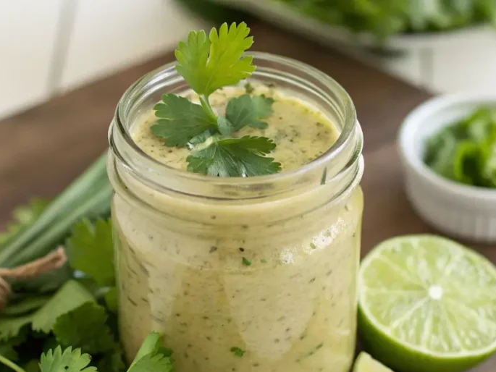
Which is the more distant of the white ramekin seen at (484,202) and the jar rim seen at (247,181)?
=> The white ramekin is more distant.
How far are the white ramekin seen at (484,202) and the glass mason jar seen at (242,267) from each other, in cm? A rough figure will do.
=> I get 15 cm.
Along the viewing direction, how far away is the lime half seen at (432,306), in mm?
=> The lime half seen at (432,306) sits about 446 mm away.
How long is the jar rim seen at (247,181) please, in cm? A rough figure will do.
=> Roughly 7 cm.
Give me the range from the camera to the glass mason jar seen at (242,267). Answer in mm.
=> Around 381 mm.
